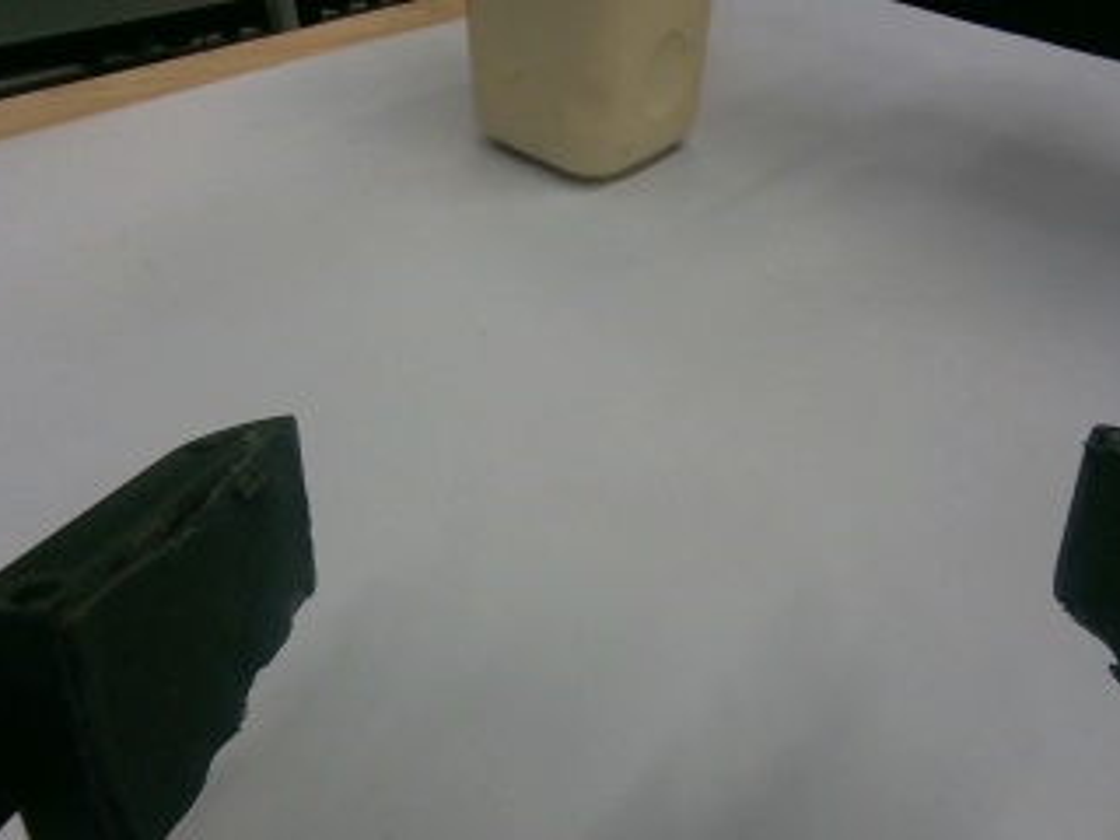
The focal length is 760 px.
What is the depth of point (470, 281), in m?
0.270
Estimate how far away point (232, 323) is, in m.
0.244
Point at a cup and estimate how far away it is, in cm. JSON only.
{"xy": [589, 82], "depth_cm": 29.1}
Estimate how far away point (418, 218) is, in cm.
29.8
